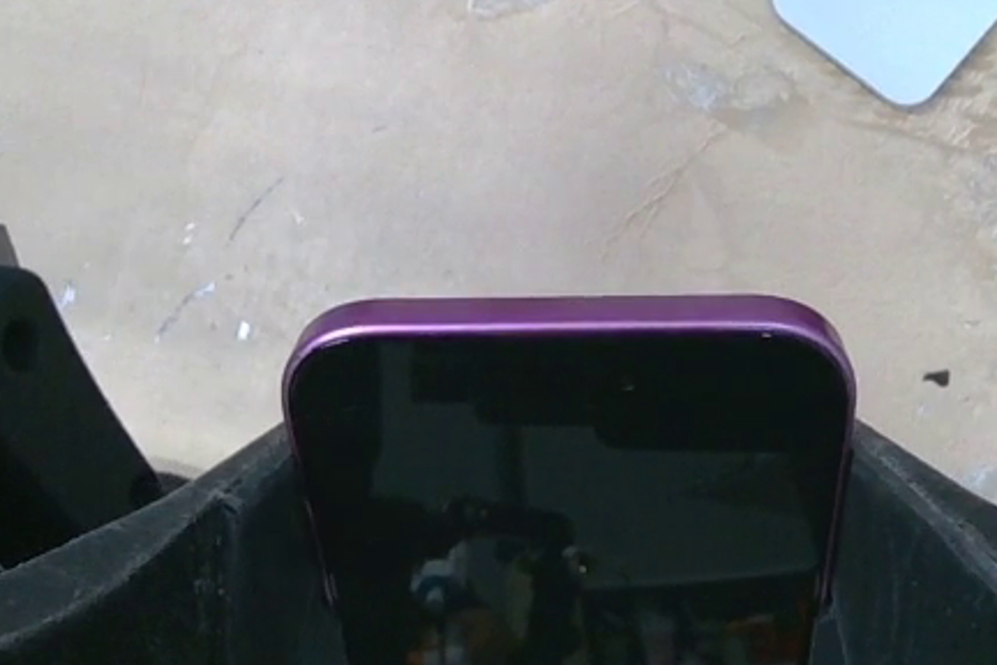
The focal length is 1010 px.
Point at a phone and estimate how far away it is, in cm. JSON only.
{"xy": [568, 456], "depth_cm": 12.4}
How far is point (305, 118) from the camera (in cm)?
36.8
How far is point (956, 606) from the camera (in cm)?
9.5
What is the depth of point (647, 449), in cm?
12.2
